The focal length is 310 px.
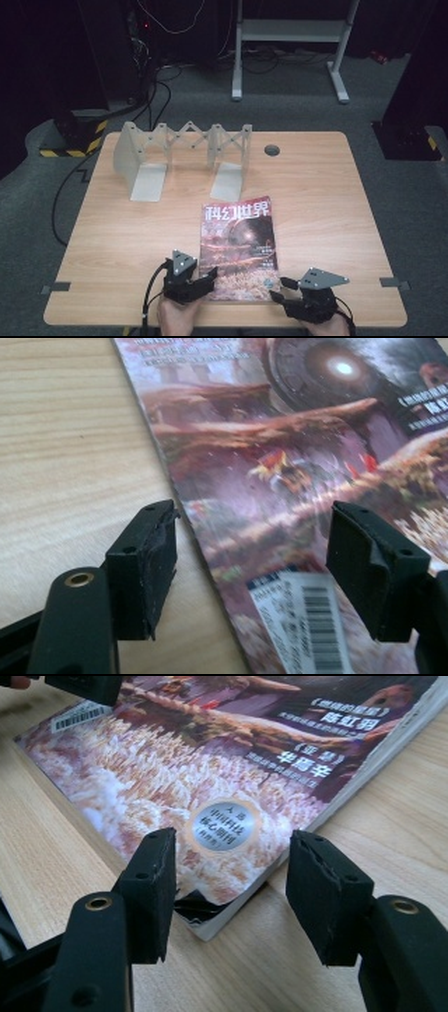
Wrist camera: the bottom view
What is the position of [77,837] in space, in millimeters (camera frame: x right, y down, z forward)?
(-71, -3, 143)

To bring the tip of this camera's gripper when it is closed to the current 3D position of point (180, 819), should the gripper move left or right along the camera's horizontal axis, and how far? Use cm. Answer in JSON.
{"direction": "left", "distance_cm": 2.0}

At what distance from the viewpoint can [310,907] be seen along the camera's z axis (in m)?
0.083

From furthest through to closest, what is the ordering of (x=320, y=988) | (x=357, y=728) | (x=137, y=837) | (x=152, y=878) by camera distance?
(x=357, y=728), (x=137, y=837), (x=320, y=988), (x=152, y=878)

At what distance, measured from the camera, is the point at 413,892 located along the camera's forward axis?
0.112 m

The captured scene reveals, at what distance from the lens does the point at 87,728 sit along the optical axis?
18.1 cm

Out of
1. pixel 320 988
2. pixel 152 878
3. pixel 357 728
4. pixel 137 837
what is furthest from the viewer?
pixel 357 728

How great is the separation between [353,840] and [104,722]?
0.155 metres

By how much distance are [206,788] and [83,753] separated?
0.084 metres

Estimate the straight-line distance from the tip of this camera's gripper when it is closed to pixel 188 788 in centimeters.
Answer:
4.4

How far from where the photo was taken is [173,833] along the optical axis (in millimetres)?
95

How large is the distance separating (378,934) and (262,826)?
0.054 metres

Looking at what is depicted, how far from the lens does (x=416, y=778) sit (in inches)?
5.52

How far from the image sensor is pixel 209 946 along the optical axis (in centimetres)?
10.8

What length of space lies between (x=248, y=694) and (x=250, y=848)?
11.3 centimetres

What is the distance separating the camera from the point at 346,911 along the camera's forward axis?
0.070 m

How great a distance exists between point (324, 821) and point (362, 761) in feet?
0.097

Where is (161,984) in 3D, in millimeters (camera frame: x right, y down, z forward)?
(-21, 48, 103)

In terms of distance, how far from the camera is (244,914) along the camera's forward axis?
11.4cm

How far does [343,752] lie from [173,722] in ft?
0.305

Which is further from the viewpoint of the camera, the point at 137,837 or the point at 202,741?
the point at 202,741

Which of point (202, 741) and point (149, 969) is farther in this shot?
point (202, 741)

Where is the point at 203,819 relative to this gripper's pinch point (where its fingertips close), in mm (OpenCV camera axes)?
(-11, -16, 2)

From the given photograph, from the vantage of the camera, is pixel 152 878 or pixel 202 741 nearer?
pixel 152 878

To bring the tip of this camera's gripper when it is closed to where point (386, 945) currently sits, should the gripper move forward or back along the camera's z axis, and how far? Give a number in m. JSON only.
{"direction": "back", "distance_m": 0.053}

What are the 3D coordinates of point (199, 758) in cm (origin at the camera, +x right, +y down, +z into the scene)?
(-1.2, -4.2, 14.8)

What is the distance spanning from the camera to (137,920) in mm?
70
